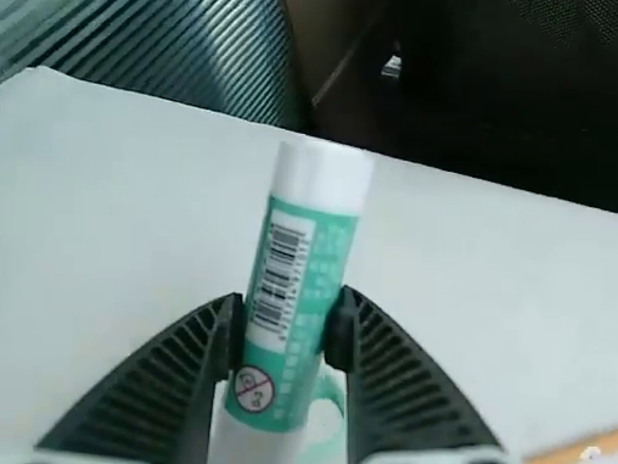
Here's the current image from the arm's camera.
- Tell me how far it is between the surface at column 271, row 305 and the surface at column 269, row 407. Measure in cm. Return JSON.
- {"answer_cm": 2.6}
- What's the distance from my viewpoint to the surface at column 520, row 135? Measure in cm. Return JSON.
- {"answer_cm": 72.0}
- How much farther away does the surface at column 10, row 277 sit than the surface at column 271, row 305? Measure in cm. Return JSON.
- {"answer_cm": 36.6}
- What's the camera depth reading for the surface at column 269, row 407? Measure in cm. Return JSON.
- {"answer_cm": 13.8}
- What depth would a depth sensor at the camera report for the surface at column 129, row 5? Measure in cm. Return JSON.
- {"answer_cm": 86.1}
